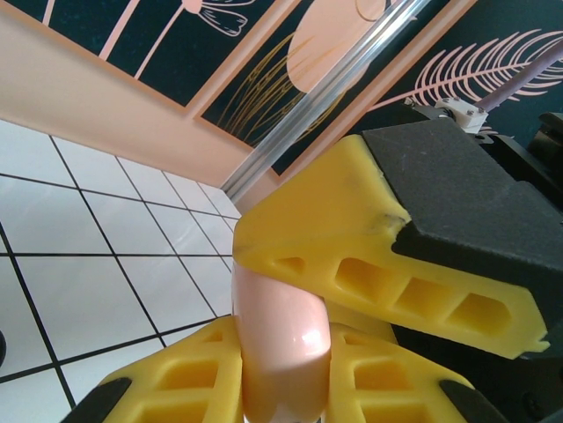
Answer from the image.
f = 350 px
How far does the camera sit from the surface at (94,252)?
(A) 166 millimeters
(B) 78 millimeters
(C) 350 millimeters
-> (C) 350 millimeters
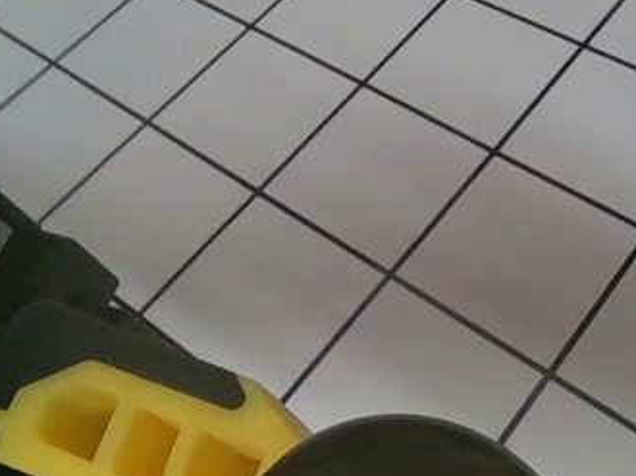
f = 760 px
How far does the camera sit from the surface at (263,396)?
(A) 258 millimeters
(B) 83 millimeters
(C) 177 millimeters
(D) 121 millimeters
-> (D) 121 millimeters
